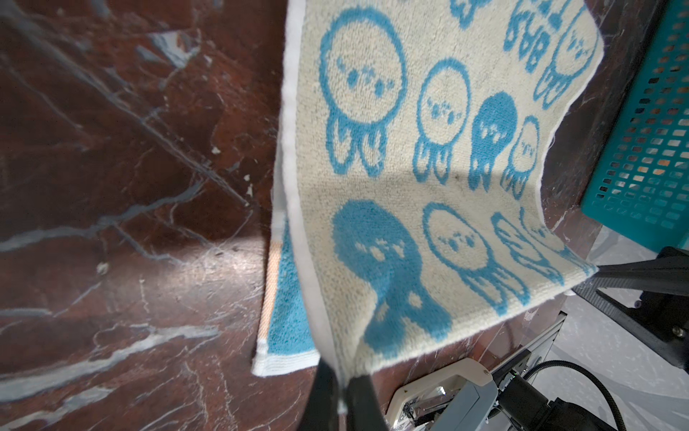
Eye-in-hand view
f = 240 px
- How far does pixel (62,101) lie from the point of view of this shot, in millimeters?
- Approx. 72mm
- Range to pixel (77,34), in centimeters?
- Approx. 7cm
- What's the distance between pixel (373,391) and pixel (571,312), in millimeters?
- Approx. 812mm
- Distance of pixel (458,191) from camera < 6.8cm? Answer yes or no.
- No
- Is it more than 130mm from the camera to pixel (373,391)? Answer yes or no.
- No
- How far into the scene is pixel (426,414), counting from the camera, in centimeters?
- Approx. 25cm
